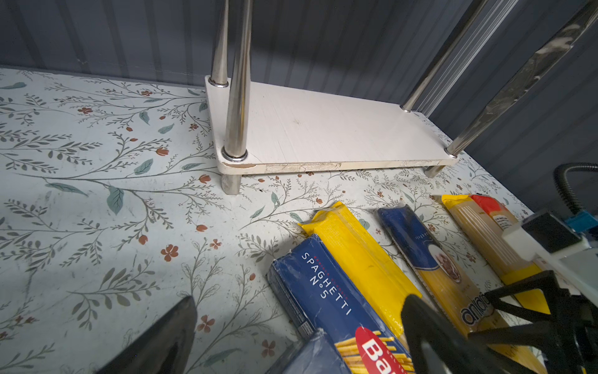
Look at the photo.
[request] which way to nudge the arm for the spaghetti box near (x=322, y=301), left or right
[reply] right
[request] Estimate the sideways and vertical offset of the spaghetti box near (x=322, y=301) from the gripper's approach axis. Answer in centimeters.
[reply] right 2.4, down 9.4
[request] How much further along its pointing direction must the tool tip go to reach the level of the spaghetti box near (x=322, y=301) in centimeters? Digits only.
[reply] 7.1
